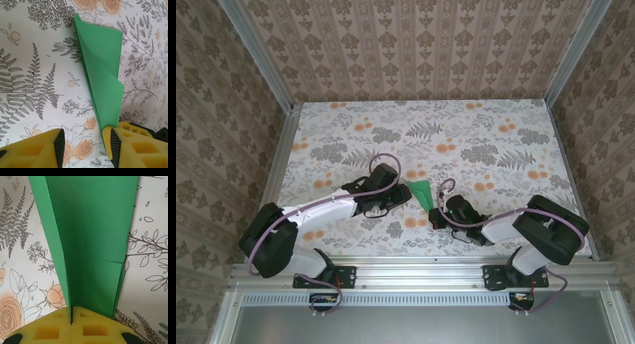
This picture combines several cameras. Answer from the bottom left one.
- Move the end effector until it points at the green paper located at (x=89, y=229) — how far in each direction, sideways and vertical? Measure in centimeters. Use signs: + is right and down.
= [+1.2, -4.2]
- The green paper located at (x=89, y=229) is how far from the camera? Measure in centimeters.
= 10.3
